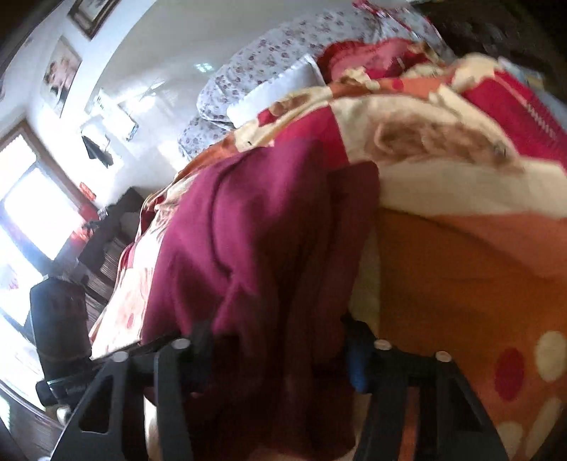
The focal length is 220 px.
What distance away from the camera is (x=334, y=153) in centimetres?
25.2

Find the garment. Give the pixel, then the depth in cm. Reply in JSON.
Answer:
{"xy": [248, 241], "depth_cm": 10.4}

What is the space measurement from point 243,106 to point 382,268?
2.716ft

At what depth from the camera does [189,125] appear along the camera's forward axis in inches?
35.11

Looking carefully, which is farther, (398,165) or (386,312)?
(398,165)

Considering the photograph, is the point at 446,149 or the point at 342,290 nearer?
the point at 342,290

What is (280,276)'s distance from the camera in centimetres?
10.7

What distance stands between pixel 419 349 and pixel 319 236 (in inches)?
3.43

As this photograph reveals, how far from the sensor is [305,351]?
0.301ft

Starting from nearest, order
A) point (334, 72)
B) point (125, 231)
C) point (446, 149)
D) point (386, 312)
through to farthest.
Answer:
1. point (386, 312)
2. point (446, 149)
3. point (334, 72)
4. point (125, 231)

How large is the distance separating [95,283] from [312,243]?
2547 mm

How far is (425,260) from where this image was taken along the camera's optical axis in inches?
4.34

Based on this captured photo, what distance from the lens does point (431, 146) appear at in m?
0.188

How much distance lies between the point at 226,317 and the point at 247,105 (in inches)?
32.51

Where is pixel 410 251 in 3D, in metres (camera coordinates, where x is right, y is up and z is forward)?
(0.081, -0.004, 0.117)

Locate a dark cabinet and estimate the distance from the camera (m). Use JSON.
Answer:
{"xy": [106, 231], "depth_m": 1.349}

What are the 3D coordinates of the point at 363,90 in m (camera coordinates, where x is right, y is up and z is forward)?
(0.166, 0.306, 0.328)

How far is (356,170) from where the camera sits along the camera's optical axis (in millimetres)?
147

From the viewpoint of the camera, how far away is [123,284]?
0.451m
